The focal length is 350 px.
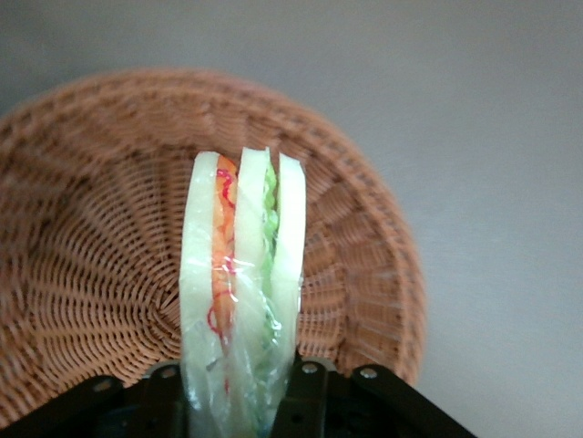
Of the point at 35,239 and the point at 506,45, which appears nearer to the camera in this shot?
the point at 35,239

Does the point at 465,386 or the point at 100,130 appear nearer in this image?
the point at 100,130

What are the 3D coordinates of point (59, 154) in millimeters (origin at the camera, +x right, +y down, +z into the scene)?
(-133, -39, 199)

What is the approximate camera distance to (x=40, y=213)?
0.217 meters

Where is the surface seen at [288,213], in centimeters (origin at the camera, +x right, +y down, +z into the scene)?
(-0.2, -0.4, 13.0)

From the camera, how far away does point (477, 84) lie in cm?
25.3

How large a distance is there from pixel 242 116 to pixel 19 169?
125 mm

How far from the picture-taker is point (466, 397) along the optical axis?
0.280 meters

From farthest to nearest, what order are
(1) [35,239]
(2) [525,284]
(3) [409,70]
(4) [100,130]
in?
(2) [525,284]
(3) [409,70]
(1) [35,239]
(4) [100,130]

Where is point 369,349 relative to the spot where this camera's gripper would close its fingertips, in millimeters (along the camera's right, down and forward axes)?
(62, 31, 70)

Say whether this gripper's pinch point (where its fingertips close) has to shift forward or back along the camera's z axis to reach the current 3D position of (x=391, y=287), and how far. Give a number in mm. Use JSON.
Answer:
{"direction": "forward", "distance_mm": 49}

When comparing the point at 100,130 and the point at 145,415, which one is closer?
the point at 145,415

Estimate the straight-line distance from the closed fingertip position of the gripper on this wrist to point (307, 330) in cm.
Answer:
9.1

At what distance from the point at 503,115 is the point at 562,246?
0.372ft

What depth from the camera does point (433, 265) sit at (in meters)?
0.265

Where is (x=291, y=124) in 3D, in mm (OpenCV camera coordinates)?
(-1, -53, 189)

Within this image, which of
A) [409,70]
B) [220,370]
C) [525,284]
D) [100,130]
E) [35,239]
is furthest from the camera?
[525,284]

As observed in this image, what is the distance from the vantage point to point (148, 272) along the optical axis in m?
0.235

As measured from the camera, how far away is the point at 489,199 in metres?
0.263

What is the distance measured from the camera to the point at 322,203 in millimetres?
227

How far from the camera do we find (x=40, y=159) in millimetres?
194

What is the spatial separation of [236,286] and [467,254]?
0.211m

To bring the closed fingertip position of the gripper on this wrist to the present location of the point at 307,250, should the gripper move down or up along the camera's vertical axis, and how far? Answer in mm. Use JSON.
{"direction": "up", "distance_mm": 34}

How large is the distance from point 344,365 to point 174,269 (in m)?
0.135

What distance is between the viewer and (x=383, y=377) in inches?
4.26

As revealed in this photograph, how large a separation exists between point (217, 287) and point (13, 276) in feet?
0.606

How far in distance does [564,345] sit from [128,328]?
333mm
